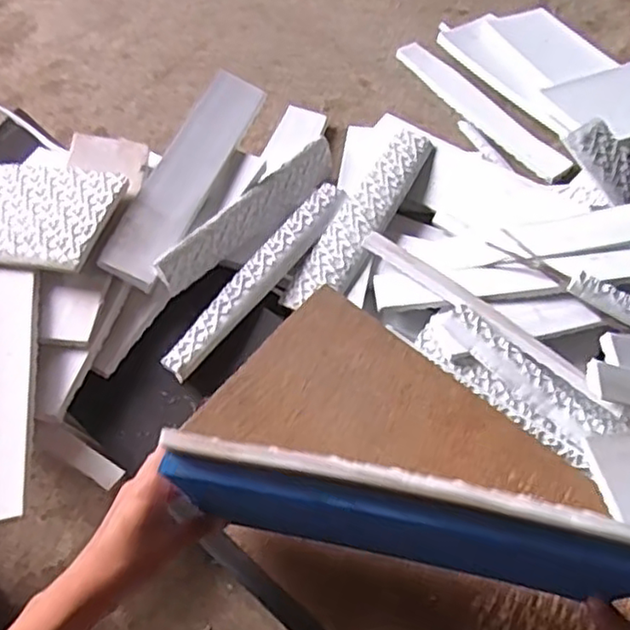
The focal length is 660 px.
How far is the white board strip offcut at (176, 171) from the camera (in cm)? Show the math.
Opposite edges: (244, 80), (120, 278)
Physical size ≈ 23.5 cm
Apparent size = √((244 − 120)² + (278 − 80)²) = 234 px
Depth = focal length × physical size / apparent size = 660 × 23.5 / 234 = 66.3 cm
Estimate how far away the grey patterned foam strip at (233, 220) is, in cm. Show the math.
Opposite edges: (166, 286), (330, 161)
Physical size ≈ 21.8 cm
Apparent size = √((330 − 166)² + (286 − 161)²) = 206 px
Depth = focal length × physical size / apparent size = 660 × 21.8 / 206 = 69.8 cm
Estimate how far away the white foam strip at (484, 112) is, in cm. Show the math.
Opposite edges: (400, 48), (562, 175)
Physical size ≈ 26.1 cm
Apparent size = √((562 − 400)² + (175 − 48)²) = 206 px
Depth = focal length × physical size / apparent size = 660 × 26.1 / 206 = 83.6 cm
